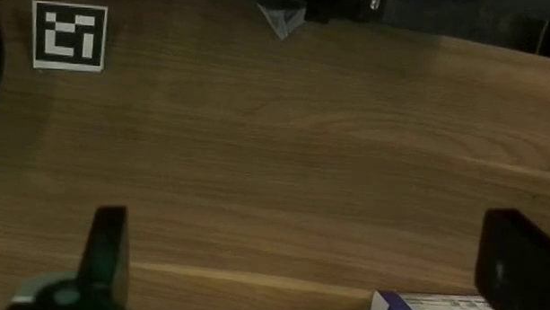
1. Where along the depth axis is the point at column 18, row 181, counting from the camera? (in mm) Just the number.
626
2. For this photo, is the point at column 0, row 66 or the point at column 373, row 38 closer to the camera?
point at column 0, row 66
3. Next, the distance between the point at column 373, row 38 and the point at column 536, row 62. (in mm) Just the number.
179
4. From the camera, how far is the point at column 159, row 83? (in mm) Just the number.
633
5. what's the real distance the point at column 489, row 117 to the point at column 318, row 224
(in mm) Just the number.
211
